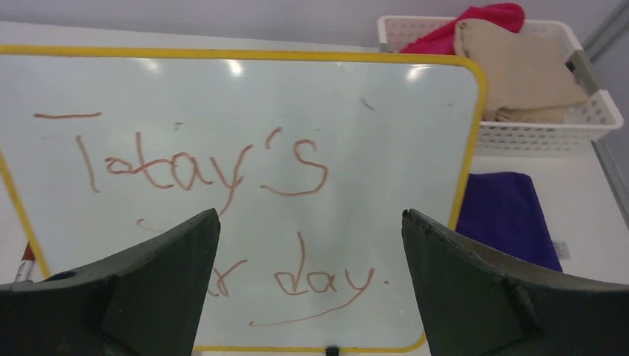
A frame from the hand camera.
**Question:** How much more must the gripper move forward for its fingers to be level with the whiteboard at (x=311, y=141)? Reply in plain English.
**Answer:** The whiteboard is 3.3 inches ahead.

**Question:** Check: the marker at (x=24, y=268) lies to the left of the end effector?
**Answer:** yes

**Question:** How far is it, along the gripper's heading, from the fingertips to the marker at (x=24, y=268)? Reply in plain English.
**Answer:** That'd be 2.9 inches.

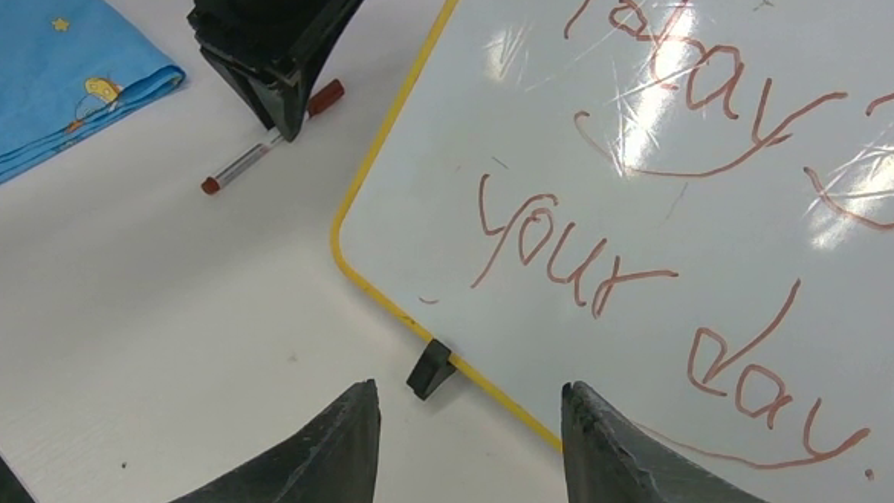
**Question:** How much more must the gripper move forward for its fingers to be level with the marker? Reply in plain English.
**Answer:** The marker is 10.3 inches ahead.

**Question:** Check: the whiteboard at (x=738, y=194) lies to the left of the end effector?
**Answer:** no

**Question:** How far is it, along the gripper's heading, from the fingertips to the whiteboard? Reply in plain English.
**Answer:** That'd be 5.9 inches.

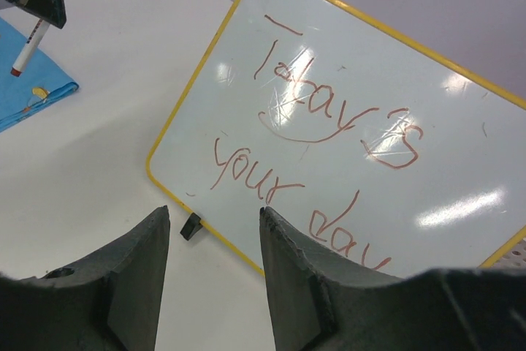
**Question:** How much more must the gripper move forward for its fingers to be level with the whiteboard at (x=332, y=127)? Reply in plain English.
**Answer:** The whiteboard is 6.1 inches ahead.

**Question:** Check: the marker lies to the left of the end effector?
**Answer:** yes

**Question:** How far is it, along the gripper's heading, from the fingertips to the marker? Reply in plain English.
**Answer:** That'd be 9.4 inches.

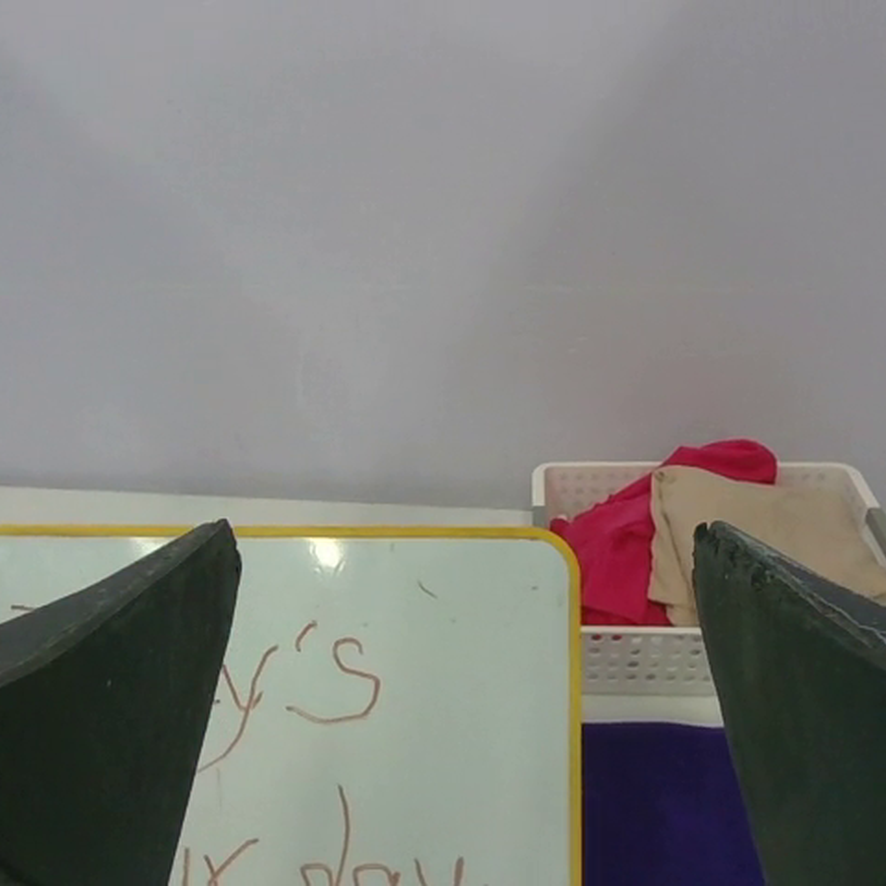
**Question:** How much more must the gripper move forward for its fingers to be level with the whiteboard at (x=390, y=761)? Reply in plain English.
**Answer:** The whiteboard at (x=390, y=761) is 2.1 inches ahead.

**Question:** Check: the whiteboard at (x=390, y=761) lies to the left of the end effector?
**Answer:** yes

